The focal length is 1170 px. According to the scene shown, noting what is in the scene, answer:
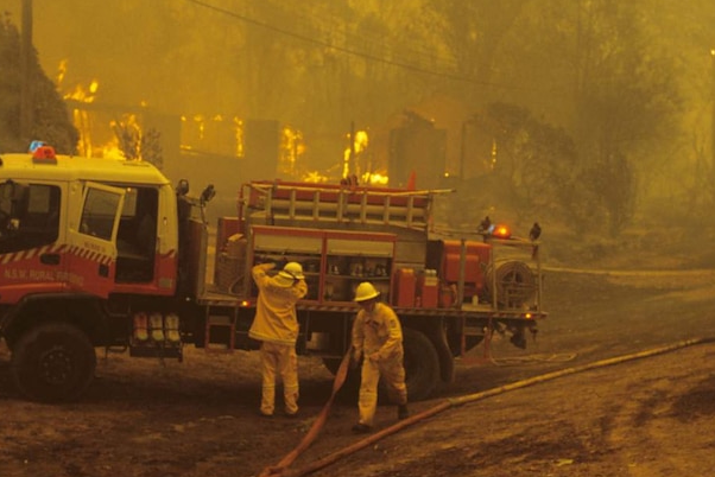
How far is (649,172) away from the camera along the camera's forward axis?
59.4m

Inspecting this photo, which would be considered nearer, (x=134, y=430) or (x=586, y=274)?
(x=134, y=430)

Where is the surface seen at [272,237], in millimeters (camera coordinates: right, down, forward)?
(-979, -7, 13504)

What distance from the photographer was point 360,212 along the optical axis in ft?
45.8

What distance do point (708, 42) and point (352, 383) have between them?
50827 mm

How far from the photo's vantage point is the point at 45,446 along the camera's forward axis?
11155mm

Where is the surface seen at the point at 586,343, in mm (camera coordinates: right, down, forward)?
(3805, 1749, 19473)

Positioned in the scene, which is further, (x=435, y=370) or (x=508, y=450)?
(x=435, y=370)

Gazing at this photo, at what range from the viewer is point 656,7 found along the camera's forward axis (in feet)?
210

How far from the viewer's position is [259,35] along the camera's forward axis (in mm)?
78557

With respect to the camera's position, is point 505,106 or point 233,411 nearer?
point 233,411

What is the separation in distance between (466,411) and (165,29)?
70.5 meters

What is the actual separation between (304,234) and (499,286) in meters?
2.54

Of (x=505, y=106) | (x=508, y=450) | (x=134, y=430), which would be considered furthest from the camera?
(x=505, y=106)

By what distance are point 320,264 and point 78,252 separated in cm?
274

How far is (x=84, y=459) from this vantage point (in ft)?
35.7

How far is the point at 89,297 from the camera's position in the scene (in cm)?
1282

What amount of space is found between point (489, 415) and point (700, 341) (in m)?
4.66

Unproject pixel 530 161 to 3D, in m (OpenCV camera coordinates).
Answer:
(7.15, -3.17, 48.29)

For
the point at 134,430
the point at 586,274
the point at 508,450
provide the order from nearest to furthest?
the point at 508,450 < the point at 134,430 < the point at 586,274

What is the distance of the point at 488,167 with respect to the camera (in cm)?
5289

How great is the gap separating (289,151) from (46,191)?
48.4 meters

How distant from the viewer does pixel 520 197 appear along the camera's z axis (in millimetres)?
48697
